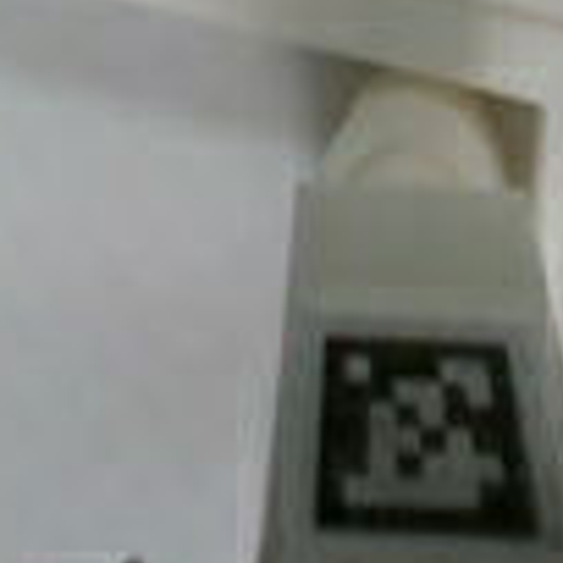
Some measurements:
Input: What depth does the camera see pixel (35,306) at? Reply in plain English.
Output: Roughly 6.8 in from the viewpoint.
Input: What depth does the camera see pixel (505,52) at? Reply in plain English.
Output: Roughly 4.7 in from the viewpoint.
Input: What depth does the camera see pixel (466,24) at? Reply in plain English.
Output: Roughly 4.8 in from the viewpoint.
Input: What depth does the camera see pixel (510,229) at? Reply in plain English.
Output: Roughly 4.3 in from the viewpoint.
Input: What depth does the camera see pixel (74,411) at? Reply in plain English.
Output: Roughly 6.9 in from the viewpoint.
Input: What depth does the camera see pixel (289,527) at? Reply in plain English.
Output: Roughly 3.2 in from the viewpoint.
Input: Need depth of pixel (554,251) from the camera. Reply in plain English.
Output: Somewhere near 4.9 in.
